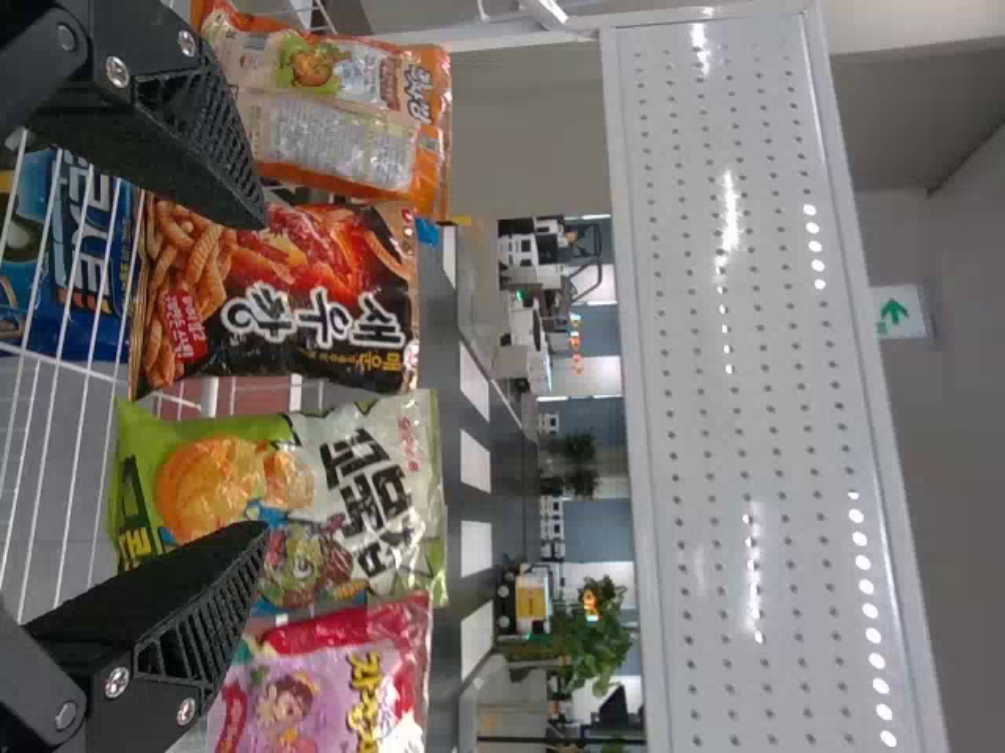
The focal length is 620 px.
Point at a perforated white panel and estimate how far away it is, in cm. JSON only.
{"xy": [754, 377], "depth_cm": 46.2}
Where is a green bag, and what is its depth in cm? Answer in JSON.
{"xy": [283, 488], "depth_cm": 41.4}
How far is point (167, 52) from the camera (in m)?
0.104
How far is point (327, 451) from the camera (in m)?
0.436
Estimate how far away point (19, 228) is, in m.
0.439
